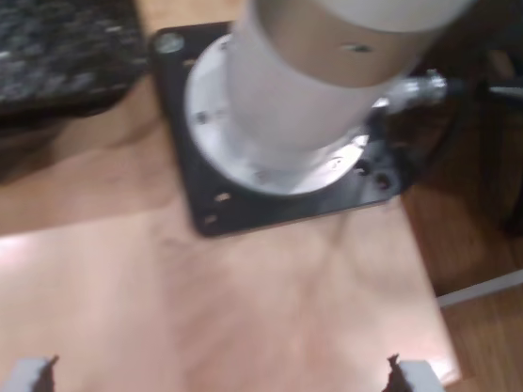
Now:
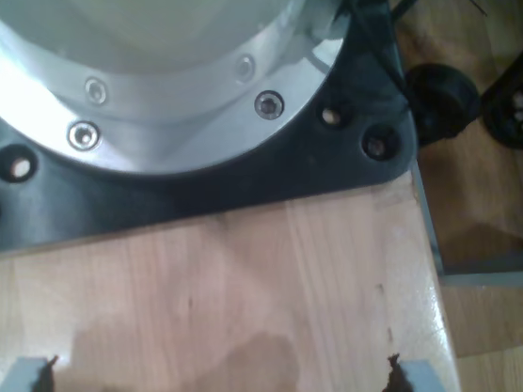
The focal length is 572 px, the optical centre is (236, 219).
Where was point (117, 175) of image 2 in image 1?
[277, 195]
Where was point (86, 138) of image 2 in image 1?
[261, 179]
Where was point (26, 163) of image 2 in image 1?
[226, 194]
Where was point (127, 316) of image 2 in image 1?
[277, 265]
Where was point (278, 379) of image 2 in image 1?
[350, 292]
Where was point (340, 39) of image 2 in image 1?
[367, 135]
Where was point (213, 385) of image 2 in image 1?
[320, 296]
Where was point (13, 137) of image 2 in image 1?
[231, 180]
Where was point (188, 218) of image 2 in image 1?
[303, 217]
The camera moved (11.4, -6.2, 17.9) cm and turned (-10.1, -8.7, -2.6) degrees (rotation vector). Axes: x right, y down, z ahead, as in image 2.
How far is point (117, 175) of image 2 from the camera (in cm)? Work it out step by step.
In image 1: (277, 195)
Lens distortion: small
Corrected for the turn = (277, 195) rotated by (10.1, 8.7, 2.6) degrees = (372, 94)
Disparity in x = 372 − 117 = 255 px
Pixels from centre = 372 − 236 = 136 px
Depth = (focal length × move right − pixels from centre × move ahead) ÷ disparity = (572 × 11.4 − 136 × 17.9) ÷ 255 = (6520.8 − 2434.4) ÷ 255 = 4086.4 ÷ 255 = 16.0 cm
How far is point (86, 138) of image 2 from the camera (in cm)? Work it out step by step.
In image 1: (261, 179)
Lens distortion: small
Corrected for the turn = (261, 179) rotated by (10.1, 8.7, 2.6) degrees = (356, 77)
Disparity in x = 356 − 86 = 270 px
Pixels from centre = 356 − 236 = 120 px
Depth = (focal length × move right − pixels from centre × move ahead) ÷ disparity = (572 × 11.4 − 120 × 17.9) ÷ 270 = (6520.8 − 2148) ÷ 270 = 4372.8 ÷ 270 = 16.2 cm
